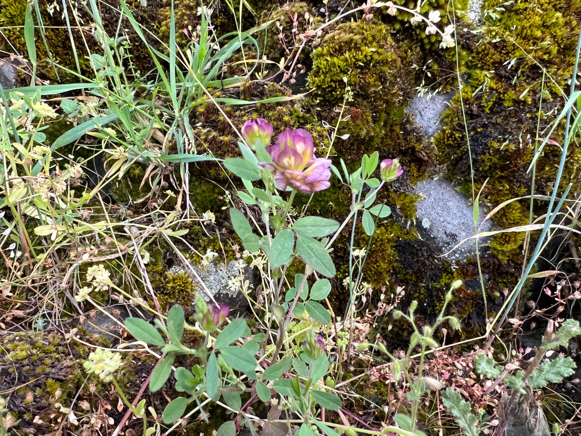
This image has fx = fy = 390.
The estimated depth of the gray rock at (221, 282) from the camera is 17.1 centimeters.
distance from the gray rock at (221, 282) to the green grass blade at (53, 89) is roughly 10.4 centimeters
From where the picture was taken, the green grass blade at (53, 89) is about 15.7 centimeters away.
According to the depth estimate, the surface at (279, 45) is 19.4 centimeters from the camera.
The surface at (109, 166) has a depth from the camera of 18.0 centimeters.
